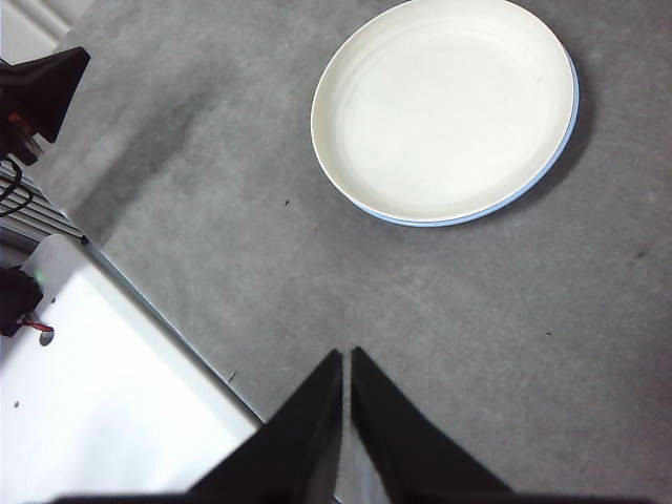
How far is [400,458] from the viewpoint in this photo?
0.07 meters

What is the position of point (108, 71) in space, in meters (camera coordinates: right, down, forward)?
(-0.296, -0.225, 0.598)

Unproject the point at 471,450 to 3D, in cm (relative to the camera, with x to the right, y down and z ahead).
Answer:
(8.3, 13.0, 30.9)

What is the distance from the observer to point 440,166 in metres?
0.38

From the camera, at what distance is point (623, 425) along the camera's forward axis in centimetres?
28.4

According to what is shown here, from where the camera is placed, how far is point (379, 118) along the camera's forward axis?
16.37 inches

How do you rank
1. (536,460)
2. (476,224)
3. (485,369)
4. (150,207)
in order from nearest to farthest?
1. (536,460)
2. (485,369)
3. (476,224)
4. (150,207)

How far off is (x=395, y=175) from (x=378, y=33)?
0.459 feet

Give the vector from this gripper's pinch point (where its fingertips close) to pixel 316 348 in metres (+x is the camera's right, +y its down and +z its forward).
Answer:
(-0.023, 0.047, 0.249)

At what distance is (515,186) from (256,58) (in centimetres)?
31.8

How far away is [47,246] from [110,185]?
9.5 centimetres

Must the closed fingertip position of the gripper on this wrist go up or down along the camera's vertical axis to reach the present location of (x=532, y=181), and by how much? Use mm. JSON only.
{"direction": "up", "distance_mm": 78}

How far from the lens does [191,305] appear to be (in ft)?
1.41

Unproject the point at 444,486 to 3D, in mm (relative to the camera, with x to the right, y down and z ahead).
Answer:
(14, 33, 67)

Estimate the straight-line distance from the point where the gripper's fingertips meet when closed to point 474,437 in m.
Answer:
0.23

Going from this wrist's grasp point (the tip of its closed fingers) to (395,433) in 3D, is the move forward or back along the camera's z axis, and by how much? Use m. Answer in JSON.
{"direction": "back", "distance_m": 0.042}

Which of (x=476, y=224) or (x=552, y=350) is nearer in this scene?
(x=552, y=350)

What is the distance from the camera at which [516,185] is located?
335 millimetres

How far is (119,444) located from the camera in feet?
1.32

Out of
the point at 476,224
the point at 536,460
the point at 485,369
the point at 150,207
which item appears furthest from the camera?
the point at 150,207

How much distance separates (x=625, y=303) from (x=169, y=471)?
0.35 m

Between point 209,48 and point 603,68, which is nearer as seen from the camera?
point 603,68

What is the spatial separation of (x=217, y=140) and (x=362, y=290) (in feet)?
0.77

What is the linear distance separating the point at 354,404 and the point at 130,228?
44.6 centimetres

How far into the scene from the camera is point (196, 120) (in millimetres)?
509

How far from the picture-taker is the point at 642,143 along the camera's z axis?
0.33 meters

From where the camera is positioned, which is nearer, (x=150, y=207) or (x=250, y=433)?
(x=250, y=433)
